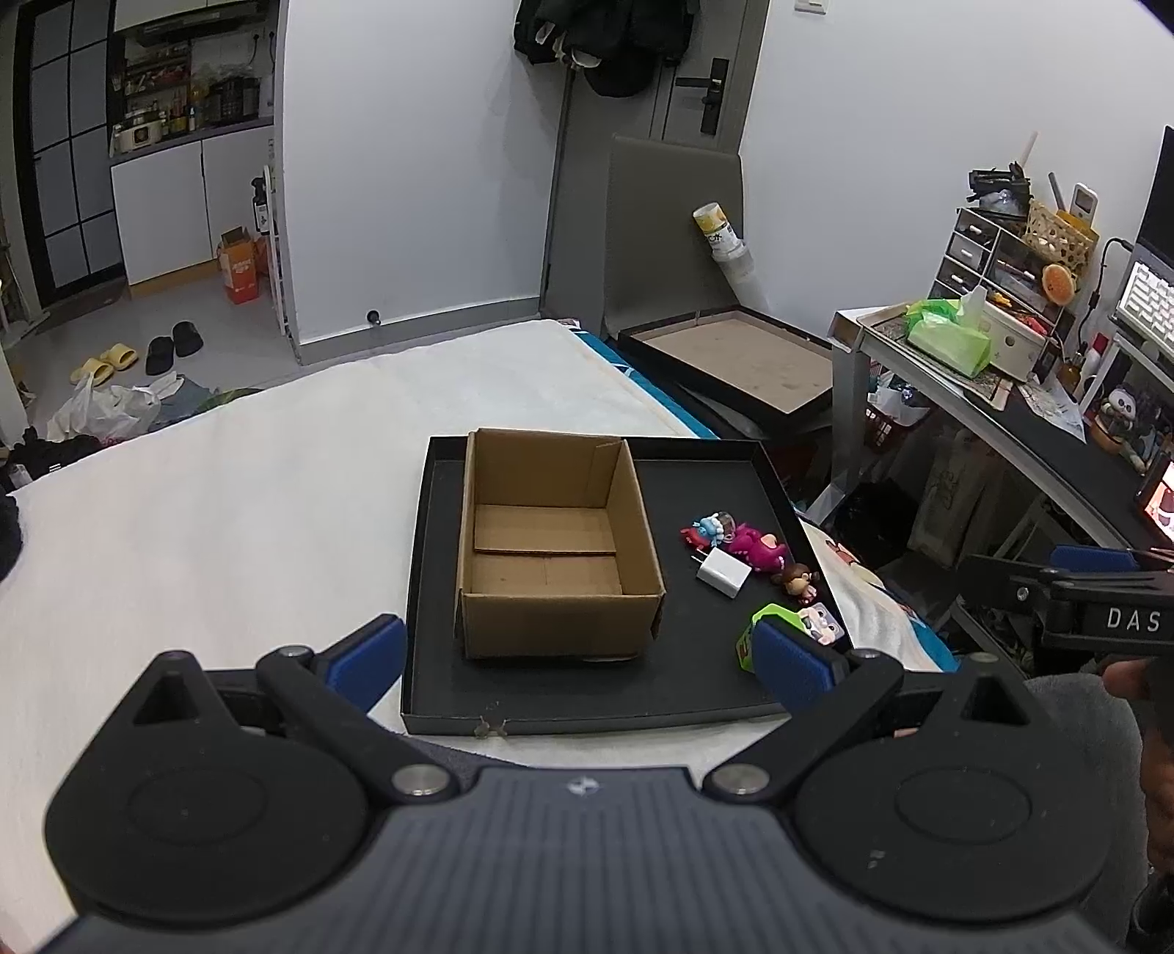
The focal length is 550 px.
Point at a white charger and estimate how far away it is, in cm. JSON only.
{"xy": [723, 571], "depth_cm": 54.4}
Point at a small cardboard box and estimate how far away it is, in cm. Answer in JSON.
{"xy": [556, 564], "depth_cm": 54.0}
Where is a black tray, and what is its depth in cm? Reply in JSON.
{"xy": [687, 680], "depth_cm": 47.1}
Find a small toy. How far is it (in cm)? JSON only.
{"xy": [760, 548], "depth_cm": 56.2}
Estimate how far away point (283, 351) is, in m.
1.691
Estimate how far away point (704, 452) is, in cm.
69.1
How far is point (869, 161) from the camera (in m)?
0.843
